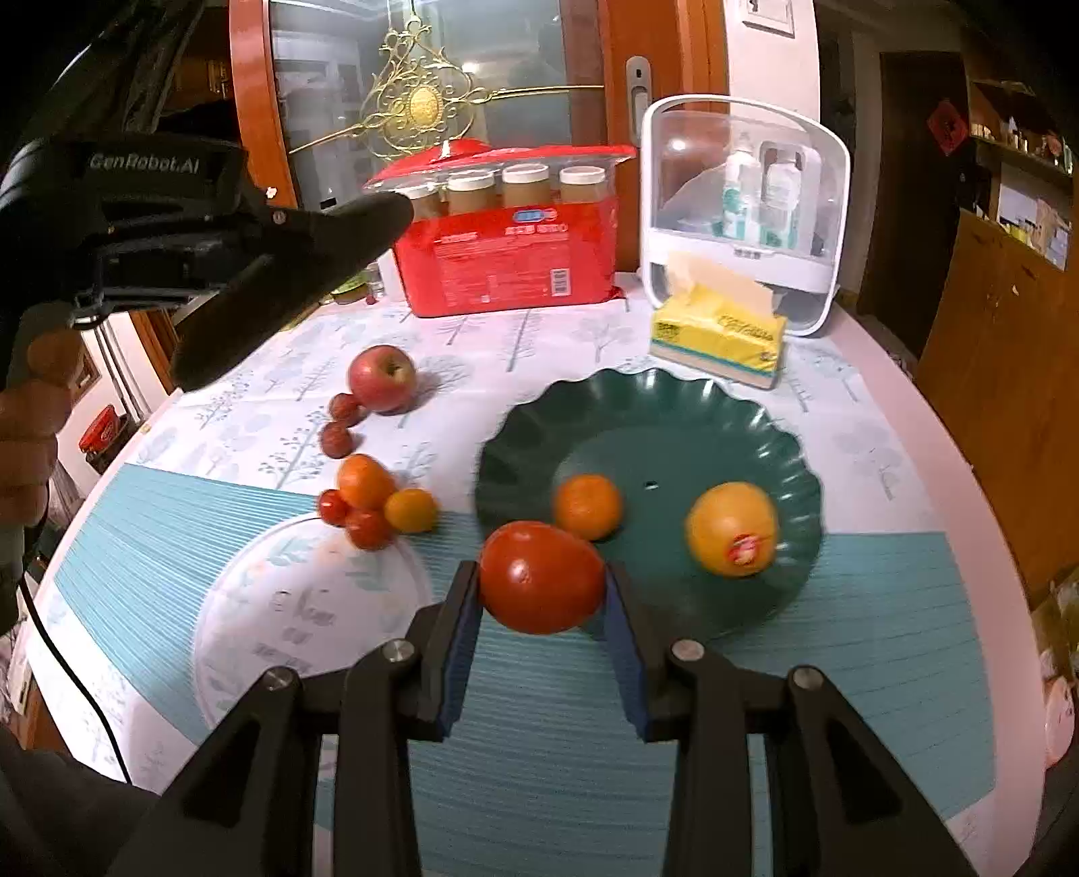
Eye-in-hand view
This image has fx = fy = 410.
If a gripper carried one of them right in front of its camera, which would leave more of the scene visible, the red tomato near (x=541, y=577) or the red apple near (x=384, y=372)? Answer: the red tomato
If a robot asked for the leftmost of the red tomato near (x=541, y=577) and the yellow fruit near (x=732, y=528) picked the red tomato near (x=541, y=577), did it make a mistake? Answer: no
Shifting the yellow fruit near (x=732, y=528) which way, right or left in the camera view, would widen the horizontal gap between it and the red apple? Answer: right
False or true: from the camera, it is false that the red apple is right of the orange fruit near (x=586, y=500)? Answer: true
